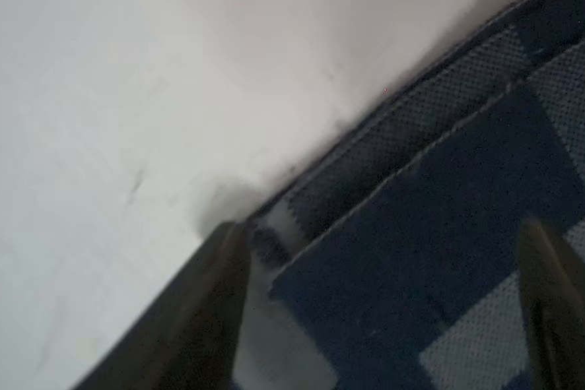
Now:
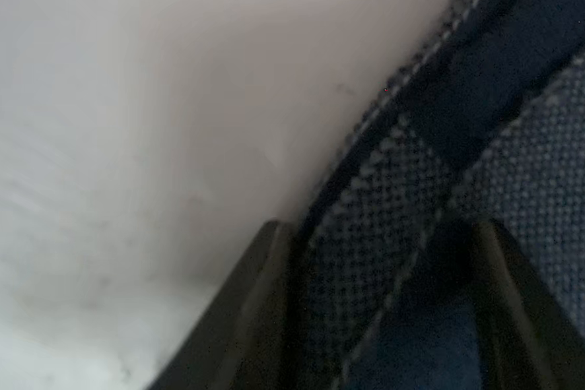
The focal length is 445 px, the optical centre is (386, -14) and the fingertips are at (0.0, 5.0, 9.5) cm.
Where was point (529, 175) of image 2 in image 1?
[577, 82]
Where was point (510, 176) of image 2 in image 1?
[566, 78]
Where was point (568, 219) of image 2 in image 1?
out of view
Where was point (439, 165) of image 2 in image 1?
[525, 58]
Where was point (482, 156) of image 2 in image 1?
[552, 60]
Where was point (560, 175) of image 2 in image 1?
out of view
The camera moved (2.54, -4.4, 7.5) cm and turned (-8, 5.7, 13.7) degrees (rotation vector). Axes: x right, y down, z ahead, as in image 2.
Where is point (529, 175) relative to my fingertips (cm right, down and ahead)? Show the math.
Match in image 1: (577, 82)
Lens distortion: small
Corrected for the turn = (577, 82) rotated by (8, -5.7, -13.7) degrees = (534, -23)
Parallax in y = -23 - 175 = -198 px
Pixels from centre = -23 - (-14) = -9 px
Depth = (focal length · move down - pixels from centre · move ahead) / parallax = (445 · (-4.4) - (-9) · 7.5) / (-198) = (-1958 - (-67.5)) / (-198) = -1890.5 / (-198) = 9.5 cm
Right of the camera ≈ 3.1 cm
Down from the camera ≈ 3.8 cm
Offset = (right, down, depth) - fingertips = (3.1, 3.8, 9.5) - (0.0, 5.0, 9.5) = (3.1, -1.2, 0.0) cm
Between the fingers? maybe
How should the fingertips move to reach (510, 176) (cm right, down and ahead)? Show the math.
Match in image 1: (566, 78)
Lens distortion: small
Corrected for the turn = (566, 78) rotated by (8, -5.7, -13.7) degrees = (523, -25)
Parallax in y = -25 - 176 = -201 px
Pixels from centre = -25 - (-14) = -11 px
Depth = (focal length · move down - pixels from centre · move ahead) / parallax = (445 · (-4.4) - (-11) · 7.5) / (-201) = (-1958 - (-82.5)) / (-201) = -1875.5 / (-201) = 9.3 cm
Right of the camera ≈ 2.6 cm
Down from the camera ≈ 3.8 cm
Offset = (right, down, depth) - fingertips = (2.6, 3.8, 9.3) - (0.0, 5.0, 9.5) = (2.6, -1.2, -0.2) cm
Between the fingers? maybe
